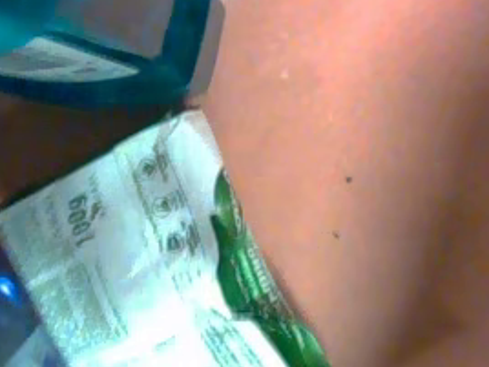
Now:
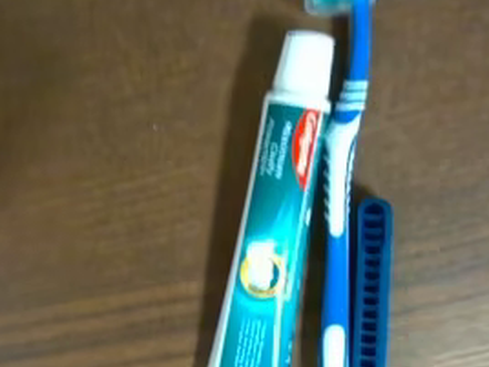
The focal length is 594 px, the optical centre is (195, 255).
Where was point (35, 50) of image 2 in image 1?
out of view
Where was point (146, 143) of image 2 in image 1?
out of view
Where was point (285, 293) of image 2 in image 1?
out of view
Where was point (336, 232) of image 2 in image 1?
out of view
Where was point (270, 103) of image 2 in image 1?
out of view
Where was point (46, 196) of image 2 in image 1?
out of view
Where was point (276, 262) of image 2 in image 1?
out of view
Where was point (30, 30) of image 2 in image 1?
out of view
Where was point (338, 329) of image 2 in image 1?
out of view
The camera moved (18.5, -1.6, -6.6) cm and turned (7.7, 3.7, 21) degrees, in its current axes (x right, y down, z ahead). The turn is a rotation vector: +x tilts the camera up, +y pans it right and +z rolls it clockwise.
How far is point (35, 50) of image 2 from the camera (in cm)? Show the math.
In image 1: out of view, so can't triangulate
Estimated depth ≈ 21.2 cm
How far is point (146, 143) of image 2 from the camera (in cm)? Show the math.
In image 1: out of view, so can't triangulate
Estimated depth ≈ 21.3 cm
